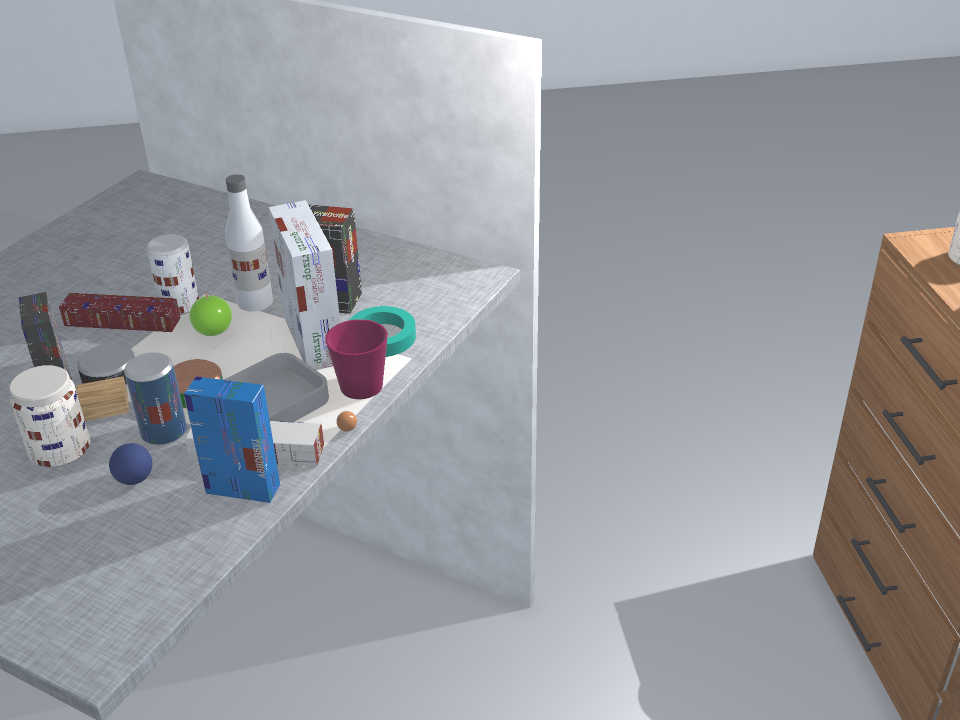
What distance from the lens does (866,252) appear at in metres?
3.753

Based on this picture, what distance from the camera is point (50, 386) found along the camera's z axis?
1.523 meters

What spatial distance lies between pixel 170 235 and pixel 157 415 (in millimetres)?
401

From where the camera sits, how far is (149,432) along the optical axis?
5.214 ft

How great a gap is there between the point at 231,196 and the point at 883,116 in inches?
141.09

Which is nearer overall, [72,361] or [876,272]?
[72,361]

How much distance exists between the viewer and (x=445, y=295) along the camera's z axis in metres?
1.913

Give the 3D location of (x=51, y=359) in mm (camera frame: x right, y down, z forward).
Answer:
(-609, -1, 1597)

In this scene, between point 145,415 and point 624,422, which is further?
point 624,422

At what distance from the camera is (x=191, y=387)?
1.432 meters

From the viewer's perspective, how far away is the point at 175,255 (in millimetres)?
1812

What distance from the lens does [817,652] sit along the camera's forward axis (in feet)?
7.934

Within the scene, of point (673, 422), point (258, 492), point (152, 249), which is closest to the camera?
point (258, 492)

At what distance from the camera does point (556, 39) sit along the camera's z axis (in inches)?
188.39

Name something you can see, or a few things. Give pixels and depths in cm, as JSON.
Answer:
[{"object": "block", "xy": [103, 398], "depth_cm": 164.7}]

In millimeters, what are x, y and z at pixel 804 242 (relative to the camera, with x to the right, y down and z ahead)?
(1100, -398, 3813)

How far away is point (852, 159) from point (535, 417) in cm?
261.9

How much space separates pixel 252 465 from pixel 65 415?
0.282m
